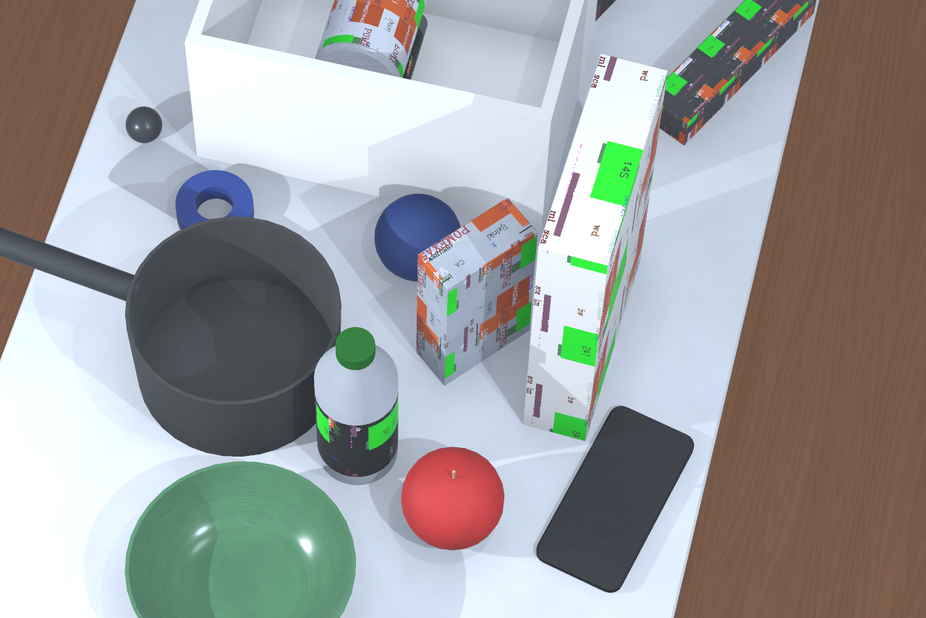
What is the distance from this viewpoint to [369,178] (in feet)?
8.022

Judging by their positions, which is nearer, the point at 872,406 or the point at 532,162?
the point at 532,162

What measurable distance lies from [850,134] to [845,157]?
0.104ft

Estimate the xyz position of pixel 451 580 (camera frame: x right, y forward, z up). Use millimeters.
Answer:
(-9, 2295, -213)

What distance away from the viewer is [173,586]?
7.475 ft

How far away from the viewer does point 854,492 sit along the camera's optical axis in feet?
10.393

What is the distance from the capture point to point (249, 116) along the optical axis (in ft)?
7.898

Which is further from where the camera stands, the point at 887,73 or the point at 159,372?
the point at 887,73

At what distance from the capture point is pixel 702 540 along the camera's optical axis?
3.136 meters

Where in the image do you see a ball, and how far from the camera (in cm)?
(411, 231), 237.0 cm

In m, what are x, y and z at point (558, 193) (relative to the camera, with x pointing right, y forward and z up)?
(0.070, 2.140, 0.084)

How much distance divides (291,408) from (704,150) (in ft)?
1.473

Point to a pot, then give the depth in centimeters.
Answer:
(218, 328), 239.6 centimeters

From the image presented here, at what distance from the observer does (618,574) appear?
2.291 metres

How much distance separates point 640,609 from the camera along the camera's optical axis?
2.286 m

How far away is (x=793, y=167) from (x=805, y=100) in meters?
0.095

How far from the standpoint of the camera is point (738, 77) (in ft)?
8.213

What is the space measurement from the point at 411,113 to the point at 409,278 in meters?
0.142
